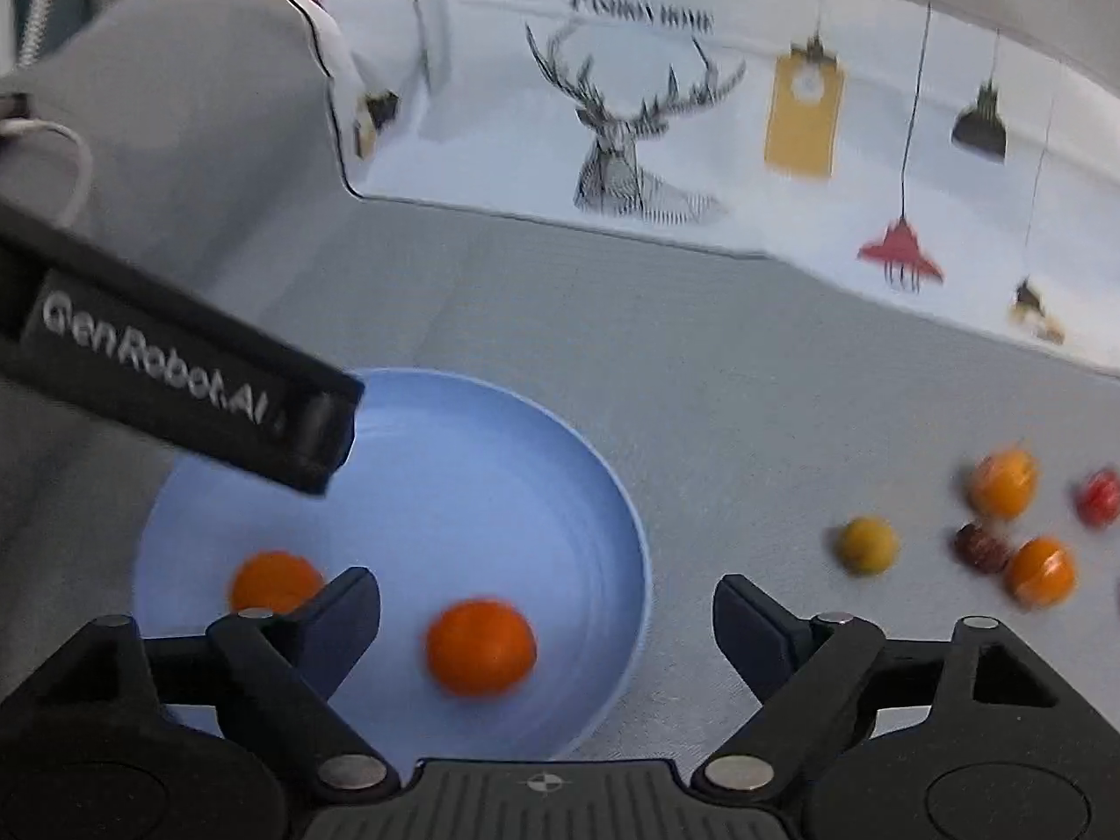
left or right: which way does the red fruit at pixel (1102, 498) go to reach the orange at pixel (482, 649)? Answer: left
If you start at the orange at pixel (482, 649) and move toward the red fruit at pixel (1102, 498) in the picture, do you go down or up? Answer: up
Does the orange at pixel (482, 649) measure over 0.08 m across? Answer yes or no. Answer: no
